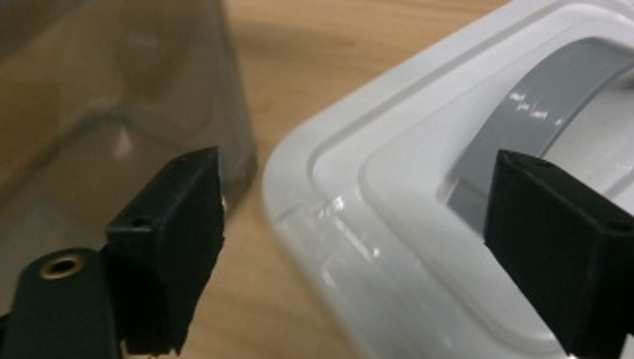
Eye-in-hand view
Prompt: How far from the camera would you say the point at (554, 12) is? No need to be exact. Reply in plain English.
Response: The z-distance from the camera to the point at (554, 12) is 25 centimeters.

Prompt: How far from the camera would you say the point at (400, 306) is? No need to be exact. Reply in plain English.
Response: The z-distance from the camera to the point at (400, 306) is 16 centimeters.

Prompt: How far from the camera would you say the point at (607, 121) is? No need to be exact. Reply in plain English.
Response: The z-distance from the camera to the point at (607, 121) is 20 centimeters.

Prompt: How far from the camera would you say the point at (329, 249) is? No need to be exact. Reply in plain English.
Response: The z-distance from the camera to the point at (329, 249) is 17 centimeters.

Prompt: How far from the camera would you say the point at (589, 152) is? No need to be exact. Reply in plain English.
Response: The z-distance from the camera to the point at (589, 152) is 19 centimeters.

